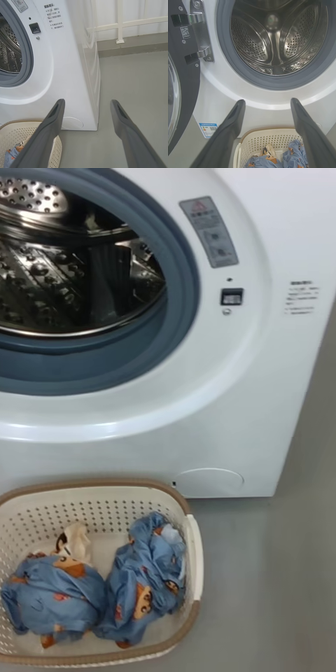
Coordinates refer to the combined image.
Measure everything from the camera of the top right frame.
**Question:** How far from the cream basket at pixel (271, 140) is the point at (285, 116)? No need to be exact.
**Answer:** 0.13 metres

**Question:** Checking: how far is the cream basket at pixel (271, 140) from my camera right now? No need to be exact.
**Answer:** 0.48 metres

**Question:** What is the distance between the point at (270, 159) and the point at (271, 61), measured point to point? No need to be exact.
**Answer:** 0.45 metres

